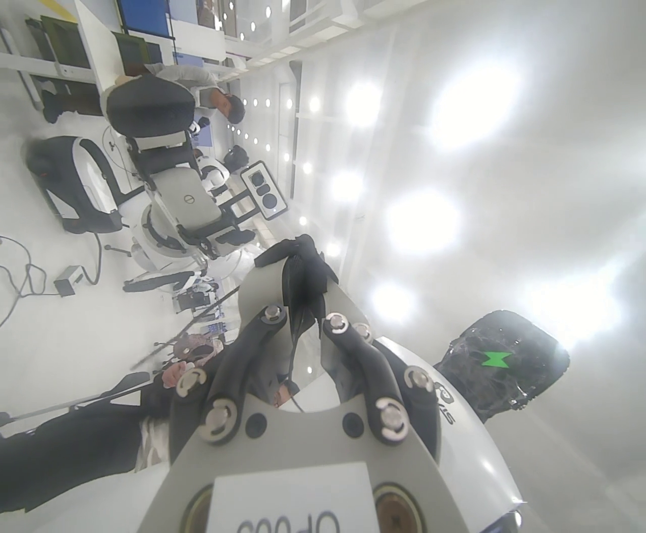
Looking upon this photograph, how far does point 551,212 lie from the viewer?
2128 mm

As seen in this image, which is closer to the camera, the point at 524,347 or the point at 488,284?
the point at 524,347

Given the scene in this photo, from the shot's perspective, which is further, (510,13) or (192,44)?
(192,44)

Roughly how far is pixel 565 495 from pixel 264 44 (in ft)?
30.91

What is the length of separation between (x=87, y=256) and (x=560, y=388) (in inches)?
194.50

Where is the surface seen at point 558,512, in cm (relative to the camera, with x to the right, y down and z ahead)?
(275.2, 274.8, 248.8)

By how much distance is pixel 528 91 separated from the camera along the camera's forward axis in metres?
2.14

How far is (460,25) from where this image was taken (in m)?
2.56

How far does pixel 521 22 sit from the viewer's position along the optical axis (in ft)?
6.95

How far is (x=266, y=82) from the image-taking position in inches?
239.65

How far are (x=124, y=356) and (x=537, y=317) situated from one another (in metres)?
4.33

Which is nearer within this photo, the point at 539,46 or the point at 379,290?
the point at 539,46

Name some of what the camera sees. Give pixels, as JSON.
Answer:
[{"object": "zip tie", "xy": [301, 283]}]

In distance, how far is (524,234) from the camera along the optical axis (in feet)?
7.62

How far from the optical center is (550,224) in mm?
2147

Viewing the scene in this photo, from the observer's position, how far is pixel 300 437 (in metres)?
0.06

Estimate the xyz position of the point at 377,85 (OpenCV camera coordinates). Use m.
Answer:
(1.070, -2.884, 3.624)

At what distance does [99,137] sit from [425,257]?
14.250 ft
